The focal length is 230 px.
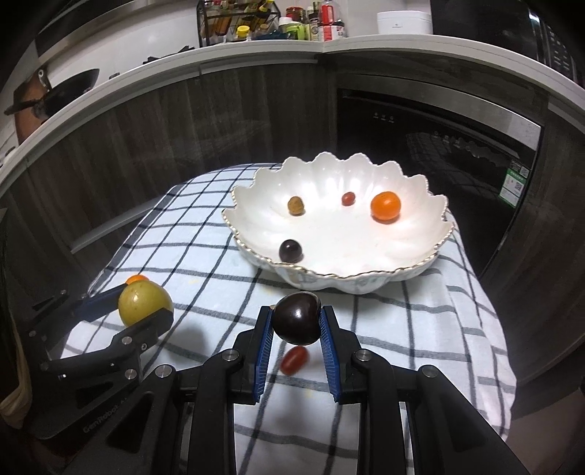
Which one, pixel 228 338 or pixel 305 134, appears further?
pixel 305 134

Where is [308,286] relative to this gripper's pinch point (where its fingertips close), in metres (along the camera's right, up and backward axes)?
(0.011, 0.005, -0.072)

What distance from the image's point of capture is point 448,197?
425 millimetres

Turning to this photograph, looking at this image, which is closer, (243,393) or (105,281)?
(243,393)

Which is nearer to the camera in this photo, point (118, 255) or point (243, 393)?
point (243, 393)

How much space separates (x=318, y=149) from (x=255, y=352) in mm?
778

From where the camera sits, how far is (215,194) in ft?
1.404

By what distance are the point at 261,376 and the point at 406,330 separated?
0.176 m

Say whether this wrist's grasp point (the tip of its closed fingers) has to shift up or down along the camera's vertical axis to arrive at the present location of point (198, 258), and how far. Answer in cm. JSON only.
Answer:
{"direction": "up", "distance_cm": 2.7}

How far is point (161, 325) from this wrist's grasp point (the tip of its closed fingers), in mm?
97

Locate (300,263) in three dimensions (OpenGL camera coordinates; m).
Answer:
(0.006, -0.014, -0.268)

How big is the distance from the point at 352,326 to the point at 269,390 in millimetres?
100

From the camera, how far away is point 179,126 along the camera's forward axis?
478mm

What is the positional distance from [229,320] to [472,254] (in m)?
0.523

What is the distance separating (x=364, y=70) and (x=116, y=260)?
0.728 m

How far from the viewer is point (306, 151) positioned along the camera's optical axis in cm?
72.3

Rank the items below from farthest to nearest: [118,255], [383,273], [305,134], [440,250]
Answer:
[305,134], [118,255], [440,250], [383,273]

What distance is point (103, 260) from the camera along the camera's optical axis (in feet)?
1.816

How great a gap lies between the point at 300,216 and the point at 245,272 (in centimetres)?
12.4

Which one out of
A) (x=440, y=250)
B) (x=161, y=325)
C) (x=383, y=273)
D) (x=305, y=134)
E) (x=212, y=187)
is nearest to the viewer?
(x=161, y=325)

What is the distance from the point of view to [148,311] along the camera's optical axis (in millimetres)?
134

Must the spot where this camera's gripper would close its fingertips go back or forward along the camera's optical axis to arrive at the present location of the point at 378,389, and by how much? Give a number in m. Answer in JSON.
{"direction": "back", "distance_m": 0.073}

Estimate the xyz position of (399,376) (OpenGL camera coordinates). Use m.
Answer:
(0.037, -0.045, -0.065)

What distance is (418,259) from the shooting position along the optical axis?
22.0cm

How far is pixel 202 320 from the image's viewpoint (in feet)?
0.732

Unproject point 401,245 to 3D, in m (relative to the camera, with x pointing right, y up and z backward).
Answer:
(0.138, 0.008, -0.270)

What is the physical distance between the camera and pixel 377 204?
30.3 cm
